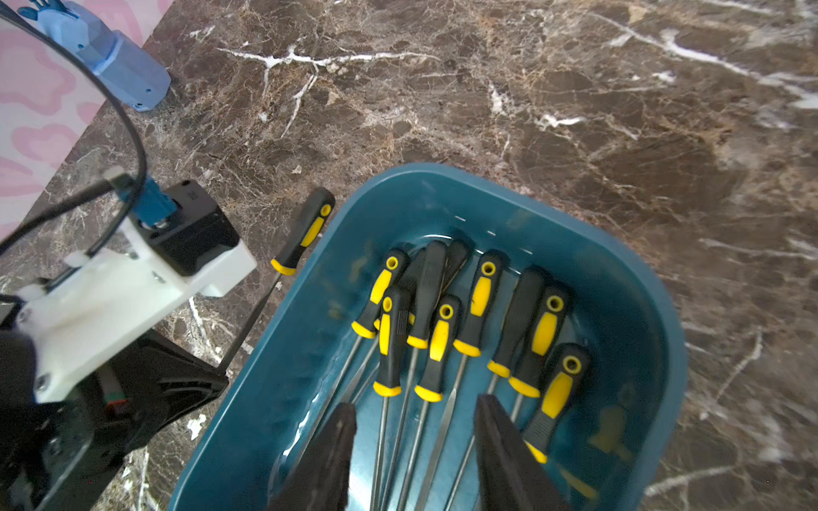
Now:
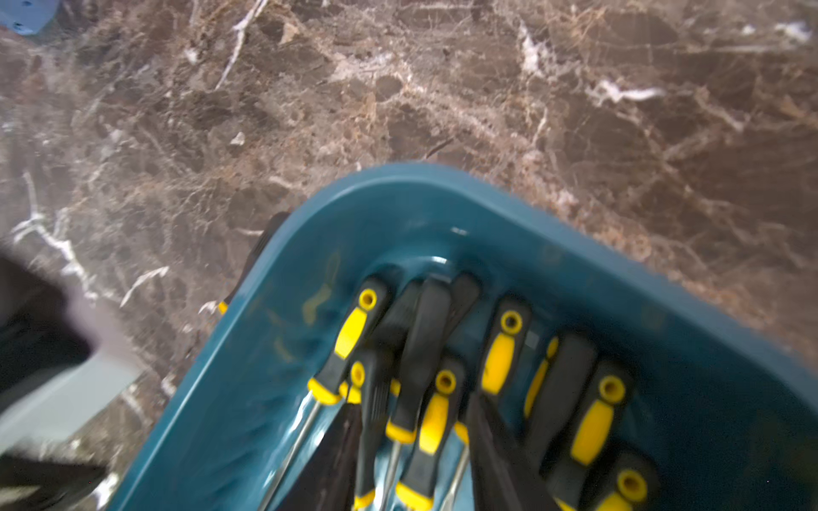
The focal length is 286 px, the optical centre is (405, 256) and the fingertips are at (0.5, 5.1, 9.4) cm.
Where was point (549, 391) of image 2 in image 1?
[514, 309]
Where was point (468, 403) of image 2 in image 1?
[461, 325]
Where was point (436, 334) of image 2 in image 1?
[437, 273]
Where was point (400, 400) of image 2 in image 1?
[415, 324]
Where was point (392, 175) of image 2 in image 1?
[410, 170]
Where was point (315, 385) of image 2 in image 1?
[357, 326]
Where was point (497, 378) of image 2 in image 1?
[481, 305]
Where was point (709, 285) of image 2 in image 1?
[623, 239]
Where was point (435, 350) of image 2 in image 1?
[438, 286]
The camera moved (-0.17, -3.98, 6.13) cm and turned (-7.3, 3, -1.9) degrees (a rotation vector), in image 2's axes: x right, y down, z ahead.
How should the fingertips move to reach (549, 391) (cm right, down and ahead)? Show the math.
Same point in image 1: (514, 309)
Lens distortion: small
Corrected for the turn = (514, 309) rotated by (7.3, -3, 1.9) degrees = (494, 275)
Parallax in y = 275 - 391 = -116 px
Pixels from centre = 275 - 256 = 19 px
Depth = (focal length × move down - pixels from centre × move ahead) / parallax = (286 × (-3.98) - 19 × 6.13) / (-116) = (-1138.28 - 116.47) / (-116) = -1254.75 / (-116) = 10.8 cm
Right of the camera ≈ 5.4 cm
Down from the camera ≈ 4.8 cm
From the fingertips = (right, down, depth) - fingertips = (5.4, 4.8, 10.8) - (0.5, 5.1, 9.4) = (4.9, -0.3, 1.4) cm
Between the fingers? maybe
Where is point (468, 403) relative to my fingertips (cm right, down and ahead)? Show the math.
Same point in image 1: (461, 325)
Lens distortion: small
Corrected for the turn = (461, 325) rotated by (7.3, -3, 1.9) degrees = (443, 288)
Parallax in y = 288 - 403 = -115 px
Pixels from centre = 288 - 256 = 32 px
Depth = (focal length × move down - pixels from centre × move ahead) / parallax = (286 × (-3.98) - 32 × 6.13) / (-115) = (-1138.28 - 196.16) / (-115) = -1334.44 / (-115) = 11.6 cm
Right of the camera ≈ 2.5 cm
Down from the camera ≈ 5.6 cm
From the fingertips = (right, down, depth) - fingertips = (2.5, 5.6, 11.6) - (0.5, 5.1, 9.4) = (2.0, 0.5, 2.2) cm
Between the fingers? no
